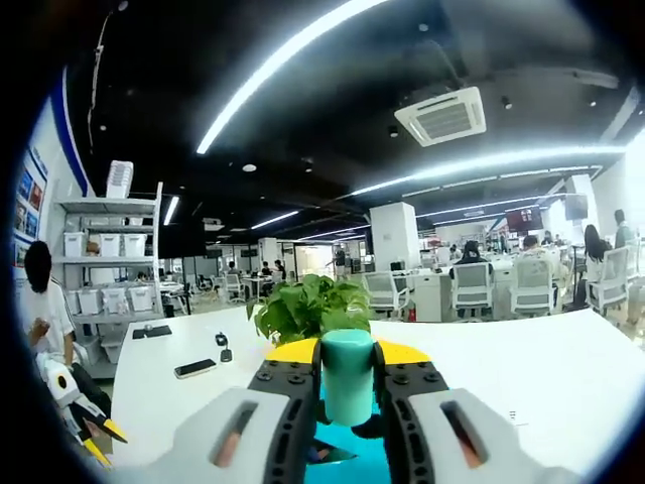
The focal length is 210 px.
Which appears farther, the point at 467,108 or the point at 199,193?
the point at 199,193

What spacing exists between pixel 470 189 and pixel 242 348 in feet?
19.05

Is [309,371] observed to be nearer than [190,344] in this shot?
Yes

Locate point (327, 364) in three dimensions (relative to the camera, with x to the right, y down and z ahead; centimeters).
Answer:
(-0.7, 6.7, 10.6)

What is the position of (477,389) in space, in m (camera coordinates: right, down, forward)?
(0.323, 0.337, 0.330)

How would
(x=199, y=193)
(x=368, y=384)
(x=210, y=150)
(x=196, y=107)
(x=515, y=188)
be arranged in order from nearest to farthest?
(x=368, y=384), (x=196, y=107), (x=210, y=150), (x=199, y=193), (x=515, y=188)

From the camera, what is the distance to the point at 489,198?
4848 millimetres

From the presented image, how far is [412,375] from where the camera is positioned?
2.75 inches

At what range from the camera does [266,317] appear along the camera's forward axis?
0.54 m

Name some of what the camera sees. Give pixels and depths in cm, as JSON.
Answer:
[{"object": "upright teal cylinder block", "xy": [348, 371], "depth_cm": 10.1}]

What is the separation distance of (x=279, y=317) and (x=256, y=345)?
1.427 ft

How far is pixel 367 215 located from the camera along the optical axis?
5706mm

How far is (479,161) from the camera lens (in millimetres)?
2900

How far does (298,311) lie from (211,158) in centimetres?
313.2

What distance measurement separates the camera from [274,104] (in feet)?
5.99

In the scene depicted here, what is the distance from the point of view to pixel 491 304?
198.3 cm

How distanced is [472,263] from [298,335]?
2315 mm

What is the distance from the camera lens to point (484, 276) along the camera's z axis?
2.04 meters
